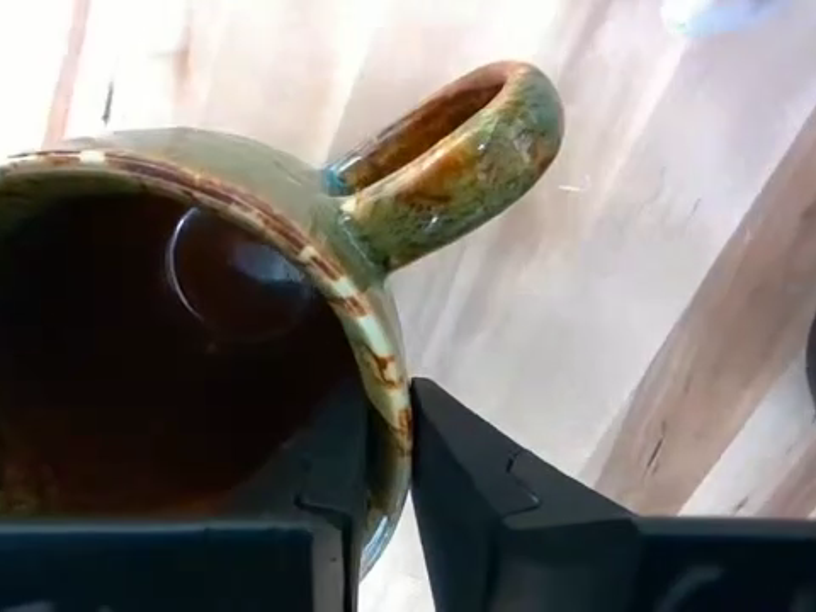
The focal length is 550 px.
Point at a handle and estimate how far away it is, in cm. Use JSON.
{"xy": [436, 175], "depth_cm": 9.5}
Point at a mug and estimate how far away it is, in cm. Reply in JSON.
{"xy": [107, 306], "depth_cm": 14.7}
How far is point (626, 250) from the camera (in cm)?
19.4
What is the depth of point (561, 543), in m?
0.042
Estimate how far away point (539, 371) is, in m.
0.213
